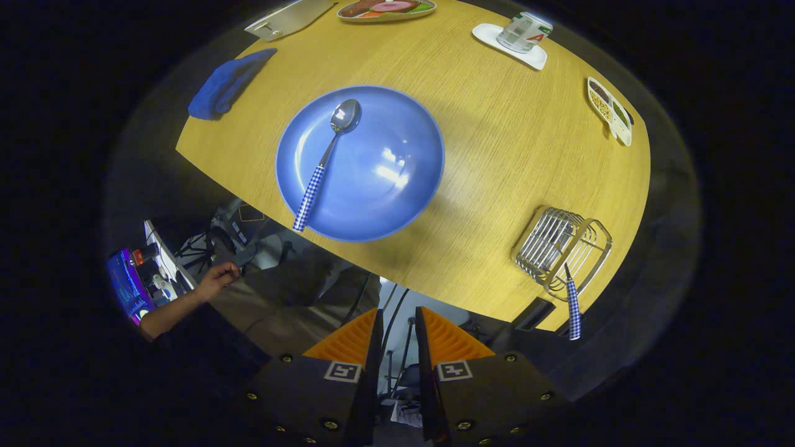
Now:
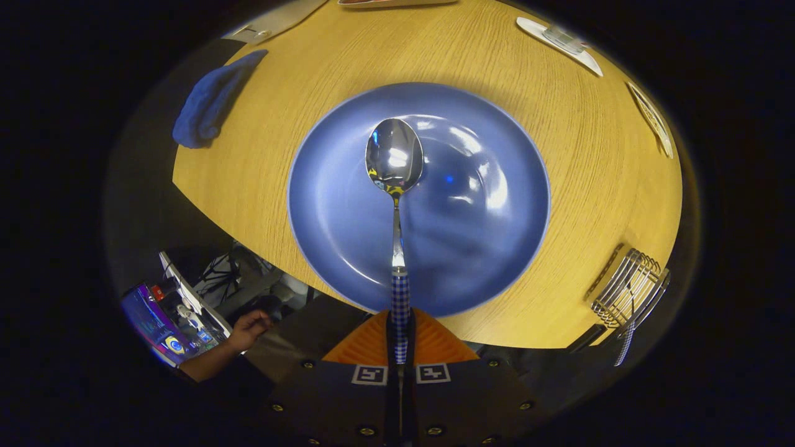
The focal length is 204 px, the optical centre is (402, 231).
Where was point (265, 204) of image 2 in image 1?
[256, 160]
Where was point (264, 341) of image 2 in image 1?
[229, 288]
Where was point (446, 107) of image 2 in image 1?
[378, 98]
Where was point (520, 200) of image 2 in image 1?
[423, 153]
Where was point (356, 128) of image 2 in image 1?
[324, 109]
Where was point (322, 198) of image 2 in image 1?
[296, 151]
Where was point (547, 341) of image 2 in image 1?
[479, 299]
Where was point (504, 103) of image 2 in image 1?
[423, 94]
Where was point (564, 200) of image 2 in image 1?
[466, 158]
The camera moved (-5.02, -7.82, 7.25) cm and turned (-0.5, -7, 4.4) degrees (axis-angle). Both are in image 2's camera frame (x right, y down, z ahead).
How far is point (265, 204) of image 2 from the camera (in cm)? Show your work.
In image 1: (256, 160)
Lens distortion: too large to triangulate
Depth ≈ 19.1 cm
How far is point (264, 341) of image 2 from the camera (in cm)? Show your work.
In image 1: (229, 288)
Lens distortion: too large to triangulate
Depth ≈ 25.9 cm
